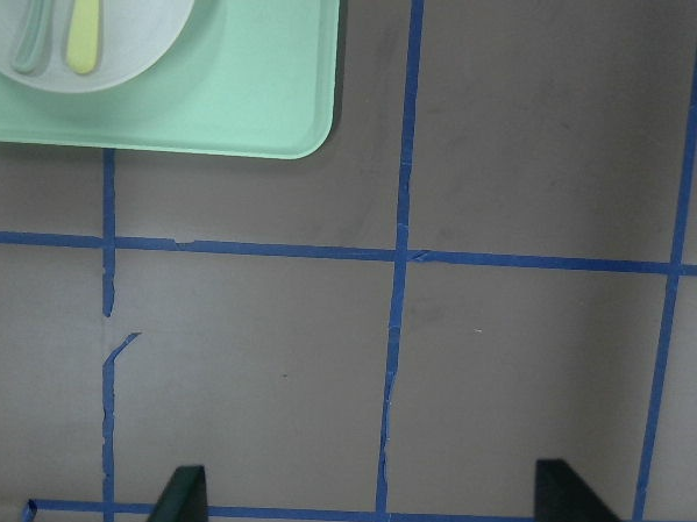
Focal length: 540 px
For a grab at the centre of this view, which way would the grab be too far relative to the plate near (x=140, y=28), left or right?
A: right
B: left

A: right

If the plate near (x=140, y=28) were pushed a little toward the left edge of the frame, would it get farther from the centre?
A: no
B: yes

B: yes

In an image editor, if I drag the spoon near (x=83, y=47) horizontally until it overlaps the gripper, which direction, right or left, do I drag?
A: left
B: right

B: right

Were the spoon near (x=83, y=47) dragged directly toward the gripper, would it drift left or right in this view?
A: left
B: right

B: right

